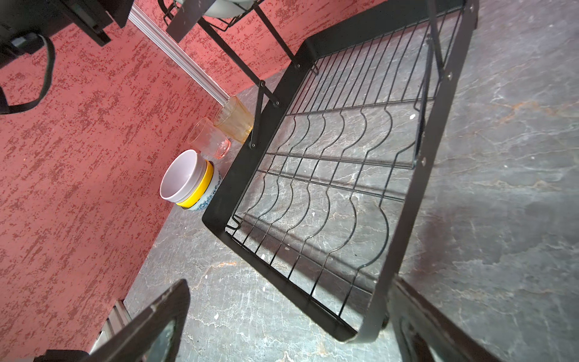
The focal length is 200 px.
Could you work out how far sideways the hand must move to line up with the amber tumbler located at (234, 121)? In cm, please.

10.9 left

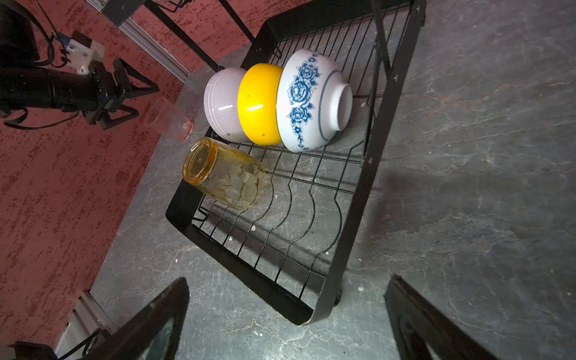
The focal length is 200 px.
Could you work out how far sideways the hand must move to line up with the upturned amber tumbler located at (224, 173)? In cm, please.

7.4 left

